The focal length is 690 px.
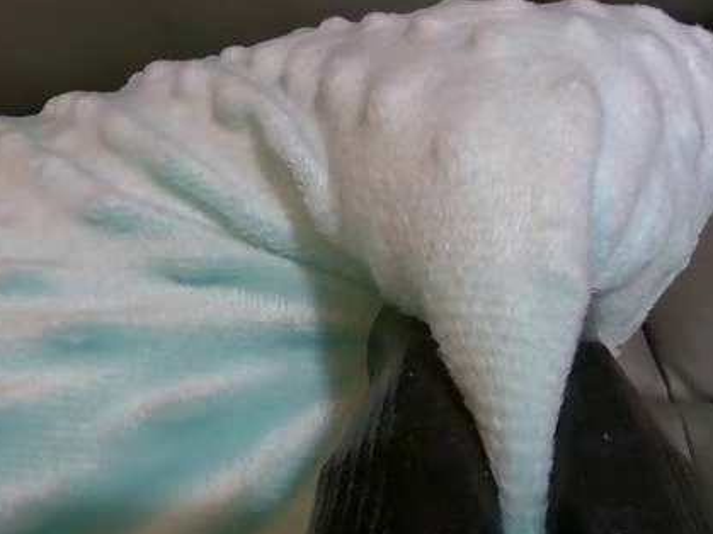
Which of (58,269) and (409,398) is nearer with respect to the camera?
(409,398)

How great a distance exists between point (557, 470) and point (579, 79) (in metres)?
0.06

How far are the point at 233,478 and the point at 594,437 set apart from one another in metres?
0.06

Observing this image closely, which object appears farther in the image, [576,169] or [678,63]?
[678,63]

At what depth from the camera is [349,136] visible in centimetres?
10.2

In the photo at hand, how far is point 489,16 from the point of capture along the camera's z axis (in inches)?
4.61

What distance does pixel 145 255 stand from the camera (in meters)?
0.12

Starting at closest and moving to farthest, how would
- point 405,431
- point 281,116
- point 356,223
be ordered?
point 405,431 → point 356,223 → point 281,116

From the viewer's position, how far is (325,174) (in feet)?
0.35

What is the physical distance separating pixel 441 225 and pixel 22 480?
0.06m

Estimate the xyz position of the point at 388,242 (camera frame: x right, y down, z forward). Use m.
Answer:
(0.004, -0.003, 0.083)

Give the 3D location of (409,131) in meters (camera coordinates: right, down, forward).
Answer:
(0.007, -0.017, 0.088)

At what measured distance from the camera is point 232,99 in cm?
12.6

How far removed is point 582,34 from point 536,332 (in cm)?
6.4

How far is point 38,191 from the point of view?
130 mm

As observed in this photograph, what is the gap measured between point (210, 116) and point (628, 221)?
7.8 cm

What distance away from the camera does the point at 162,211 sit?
12.0 cm

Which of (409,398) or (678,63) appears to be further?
(678,63)

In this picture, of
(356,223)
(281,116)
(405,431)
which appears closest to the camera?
(405,431)

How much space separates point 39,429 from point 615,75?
9.4cm

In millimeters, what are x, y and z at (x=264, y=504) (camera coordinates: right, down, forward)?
(-12, 32, 96)

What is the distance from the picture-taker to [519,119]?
0.08 m

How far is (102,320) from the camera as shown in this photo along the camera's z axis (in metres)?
0.11
